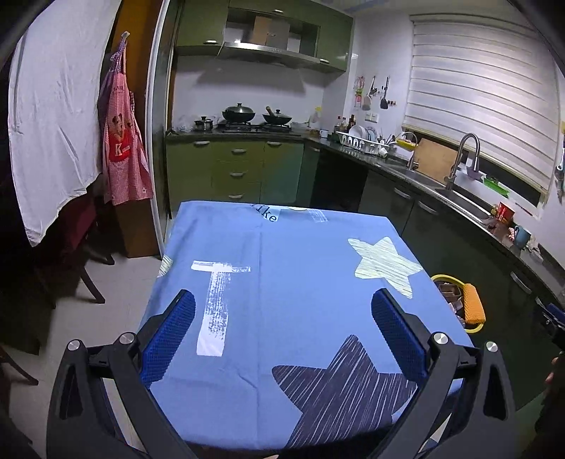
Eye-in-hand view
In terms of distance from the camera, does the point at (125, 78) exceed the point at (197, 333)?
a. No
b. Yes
b
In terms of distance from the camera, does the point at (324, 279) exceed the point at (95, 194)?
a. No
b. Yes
a
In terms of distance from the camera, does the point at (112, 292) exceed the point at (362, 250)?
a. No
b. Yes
b
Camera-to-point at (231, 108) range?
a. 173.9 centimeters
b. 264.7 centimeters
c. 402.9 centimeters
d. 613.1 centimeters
a
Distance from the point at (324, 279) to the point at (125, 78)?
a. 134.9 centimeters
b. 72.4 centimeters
a
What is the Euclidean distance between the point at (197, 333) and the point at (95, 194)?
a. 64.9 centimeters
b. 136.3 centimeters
b
